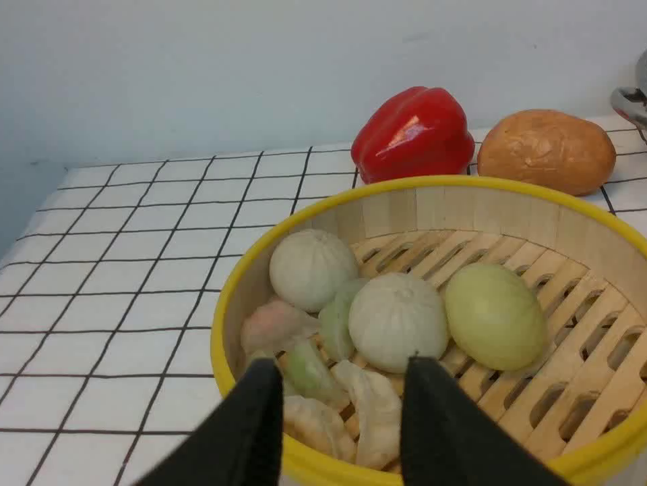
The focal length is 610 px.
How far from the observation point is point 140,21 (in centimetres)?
52.0

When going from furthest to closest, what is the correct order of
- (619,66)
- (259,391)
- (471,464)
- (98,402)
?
(619,66)
(98,402)
(259,391)
(471,464)

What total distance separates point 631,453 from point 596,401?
0.203 ft

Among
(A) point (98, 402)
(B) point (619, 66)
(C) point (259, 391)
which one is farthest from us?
(B) point (619, 66)

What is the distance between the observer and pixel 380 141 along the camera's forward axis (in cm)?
44.8

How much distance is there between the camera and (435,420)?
0.295 feet

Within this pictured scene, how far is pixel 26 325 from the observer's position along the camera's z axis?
401 millimetres

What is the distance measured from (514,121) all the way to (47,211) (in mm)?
389

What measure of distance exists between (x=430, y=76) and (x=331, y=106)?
91 mm

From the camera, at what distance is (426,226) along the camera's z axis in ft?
1.284

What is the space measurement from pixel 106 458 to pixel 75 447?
0.021m

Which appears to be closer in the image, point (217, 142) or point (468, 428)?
point (468, 428)

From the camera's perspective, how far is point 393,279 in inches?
11.97

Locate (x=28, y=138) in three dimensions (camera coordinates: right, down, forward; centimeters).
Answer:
(-28.3, -10.0, 59.1)

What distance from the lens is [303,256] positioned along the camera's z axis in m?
0.333

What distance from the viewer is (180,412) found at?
1.059ft

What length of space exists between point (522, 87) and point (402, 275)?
0.304m

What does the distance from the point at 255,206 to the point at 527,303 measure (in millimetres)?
262

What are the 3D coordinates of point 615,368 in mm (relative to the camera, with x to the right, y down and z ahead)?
(133, 57, 276)

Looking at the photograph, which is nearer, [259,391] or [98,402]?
[259,391]

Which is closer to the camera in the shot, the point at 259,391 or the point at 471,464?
the point at 471,464

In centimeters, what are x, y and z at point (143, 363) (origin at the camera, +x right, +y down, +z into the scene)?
(-10.5, 7.1, 35.8)

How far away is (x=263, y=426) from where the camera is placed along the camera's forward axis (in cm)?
9.1
